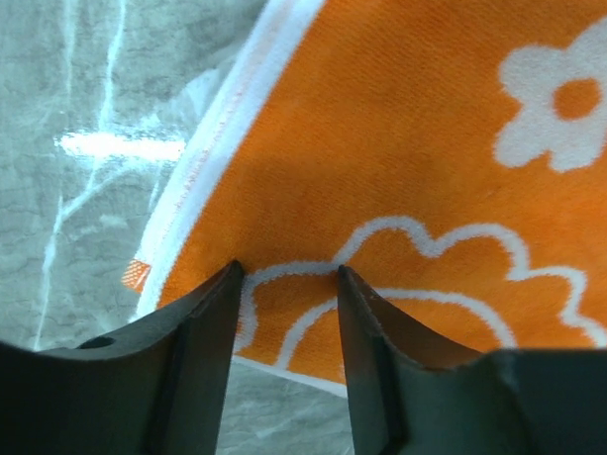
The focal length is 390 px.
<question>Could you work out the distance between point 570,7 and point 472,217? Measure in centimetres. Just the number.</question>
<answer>6.9</answer>
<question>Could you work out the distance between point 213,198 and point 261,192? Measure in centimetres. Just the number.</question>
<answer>1.7</answer>
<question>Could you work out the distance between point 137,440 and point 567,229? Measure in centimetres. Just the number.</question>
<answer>15.8</answer>
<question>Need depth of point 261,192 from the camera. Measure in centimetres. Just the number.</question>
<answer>13.2</answer>
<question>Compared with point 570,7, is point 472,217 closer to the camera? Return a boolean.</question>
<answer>false</answer>
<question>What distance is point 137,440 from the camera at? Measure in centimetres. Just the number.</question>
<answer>6.5</answer>
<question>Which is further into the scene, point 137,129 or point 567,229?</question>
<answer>point 567,229</answer>
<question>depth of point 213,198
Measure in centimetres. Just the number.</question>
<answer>13.3</answer>
